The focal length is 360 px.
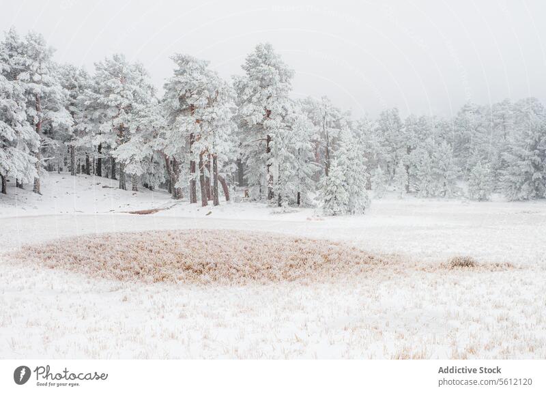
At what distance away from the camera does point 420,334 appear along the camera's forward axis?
579 centimetres

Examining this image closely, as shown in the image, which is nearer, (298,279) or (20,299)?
(20,299)

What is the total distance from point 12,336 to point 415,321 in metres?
7.03

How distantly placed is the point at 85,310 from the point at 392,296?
7025mm

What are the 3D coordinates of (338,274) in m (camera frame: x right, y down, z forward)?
(2.11, 2.53, 11.49)

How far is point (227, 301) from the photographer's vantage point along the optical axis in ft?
28.2

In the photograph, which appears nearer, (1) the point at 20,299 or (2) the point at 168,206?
(1) the point at 20,299

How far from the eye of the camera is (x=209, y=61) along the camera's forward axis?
1321 inches

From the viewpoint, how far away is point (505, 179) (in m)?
49.4

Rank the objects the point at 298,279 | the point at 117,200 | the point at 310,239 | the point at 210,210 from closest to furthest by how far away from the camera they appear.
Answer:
1. the point at 298,279
2. the point at 310,239
3. the point at 210,210
4. the point at 117,200

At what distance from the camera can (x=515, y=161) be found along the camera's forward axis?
47844 mm

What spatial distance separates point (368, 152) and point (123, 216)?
172ft

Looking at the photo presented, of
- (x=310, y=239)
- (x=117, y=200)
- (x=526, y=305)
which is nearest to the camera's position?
(x=526, y=305)

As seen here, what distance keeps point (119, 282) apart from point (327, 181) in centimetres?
2367

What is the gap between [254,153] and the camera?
3575 centimetres

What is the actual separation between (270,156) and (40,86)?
24298 mm

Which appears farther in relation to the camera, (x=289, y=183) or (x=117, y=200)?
(x=117, y=200)

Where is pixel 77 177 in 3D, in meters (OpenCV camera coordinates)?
(-25.21, -2.42, 45.81)

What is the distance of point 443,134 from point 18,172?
245 feet

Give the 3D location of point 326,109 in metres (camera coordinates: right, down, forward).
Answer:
(5.99, -9.74, 39.75)

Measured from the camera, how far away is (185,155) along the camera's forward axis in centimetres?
3553

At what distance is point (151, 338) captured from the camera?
5898 mm

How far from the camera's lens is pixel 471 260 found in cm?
1217
